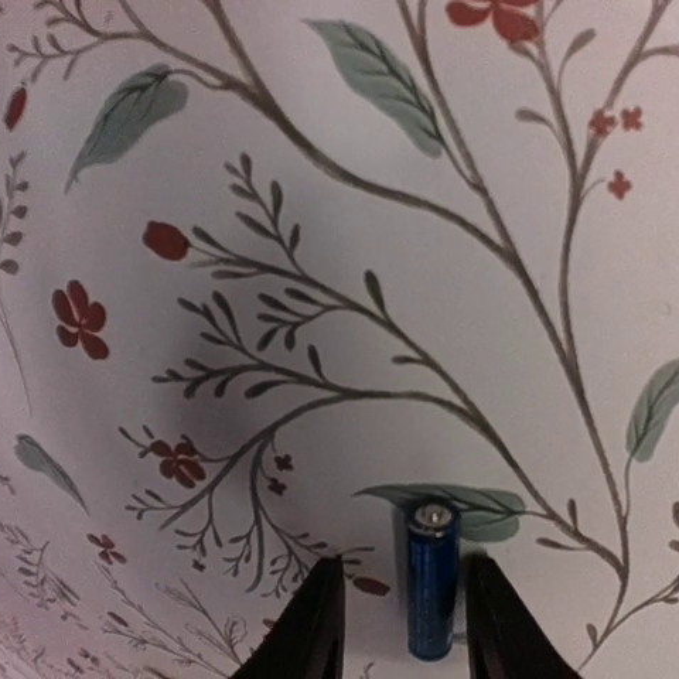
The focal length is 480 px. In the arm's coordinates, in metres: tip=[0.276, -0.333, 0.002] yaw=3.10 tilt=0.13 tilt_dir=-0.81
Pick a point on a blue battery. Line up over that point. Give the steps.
Blue battery: pixel (432, 519)
Where the gripper would land: (406, 582)
Gap right in the picture ≈ 0.004 m
Gap up in the picture ≈ 0.020 m
Picture right, in the arm's axes = (cos(yaw), sin(yaw)) = (cos(3.10), sin(3.10)) = (-0.999, 0.042)
Picture up, in the arm's axes = (-sin(yaw), cos(yaw)) = (-0.042, -0.999)
Move = gap right × picture right + gap up × picture up = 0.004 × (-0.999, 0.042) + 0.020 × (-0.042, -0.999) = (-0.005, -0.020) m
New position = tip + move = (0.276, -0.333) + (-0.005, -0.020) = (0.271, -0.353) m
Length of the move = √((-0.005)² + (-0.020)²) = 0.021 m
Lined up to begin with (within 0.02 m)? 0.021 ≥ 0.02, so no
